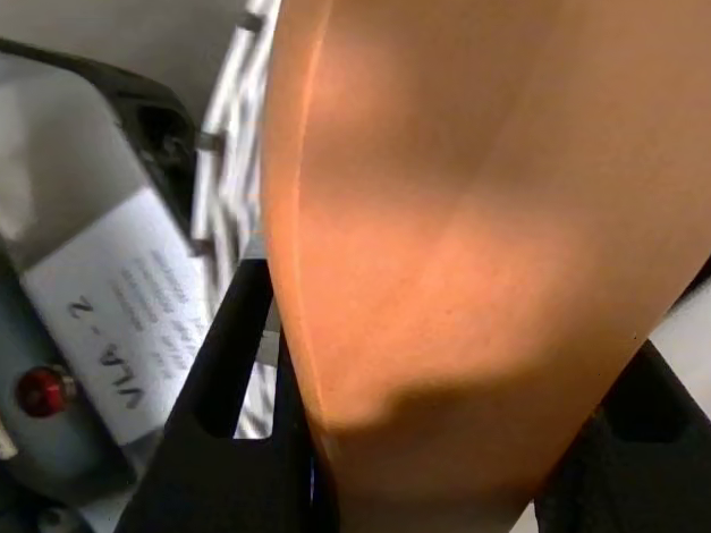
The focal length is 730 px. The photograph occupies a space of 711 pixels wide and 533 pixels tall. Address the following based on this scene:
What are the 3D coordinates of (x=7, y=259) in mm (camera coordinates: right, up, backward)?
(-193, 5, -407)

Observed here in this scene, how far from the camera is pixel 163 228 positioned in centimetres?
36.4

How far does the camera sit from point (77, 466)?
417 millimetres

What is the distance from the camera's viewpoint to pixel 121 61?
0.65 meters

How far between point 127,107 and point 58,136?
0.04 m

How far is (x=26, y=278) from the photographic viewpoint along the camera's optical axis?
0.40m

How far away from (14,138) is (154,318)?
0.395 feet

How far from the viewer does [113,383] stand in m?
0.39

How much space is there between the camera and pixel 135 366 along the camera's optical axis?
386 millimetres

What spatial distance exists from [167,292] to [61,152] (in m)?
0.09

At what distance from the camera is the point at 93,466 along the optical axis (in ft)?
1.37

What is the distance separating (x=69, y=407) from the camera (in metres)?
0.41

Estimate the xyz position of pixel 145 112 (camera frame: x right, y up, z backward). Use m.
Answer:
(-0.111, 0.082, -0.389)

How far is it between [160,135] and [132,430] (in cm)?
15.8

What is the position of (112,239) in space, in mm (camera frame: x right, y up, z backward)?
(-123, 14, -374)

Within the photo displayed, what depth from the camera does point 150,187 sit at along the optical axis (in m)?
0.36
